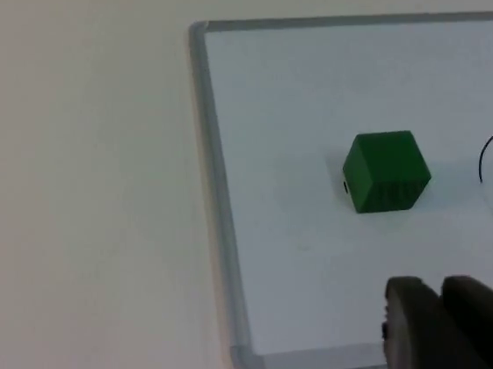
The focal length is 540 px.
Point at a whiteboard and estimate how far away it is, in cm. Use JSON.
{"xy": [293, 88], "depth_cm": 56.1}
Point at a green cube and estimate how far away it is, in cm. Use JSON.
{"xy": [387, 173], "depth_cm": 42.9}
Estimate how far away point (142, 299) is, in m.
0.412
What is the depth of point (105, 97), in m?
0.539
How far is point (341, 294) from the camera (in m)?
0.423
